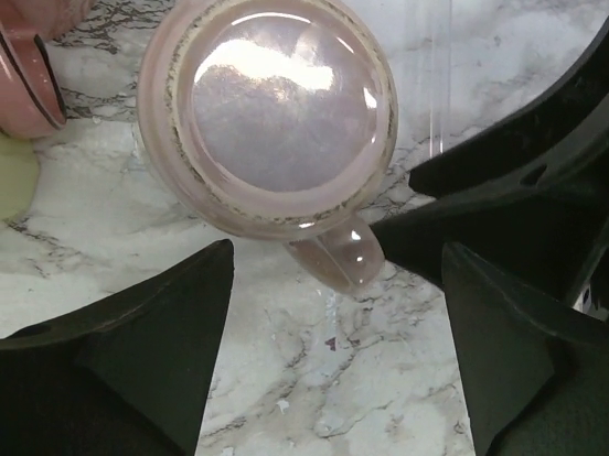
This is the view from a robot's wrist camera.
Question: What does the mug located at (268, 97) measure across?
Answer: 8.2 cm

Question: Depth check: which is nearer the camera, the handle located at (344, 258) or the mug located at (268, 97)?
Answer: The mug

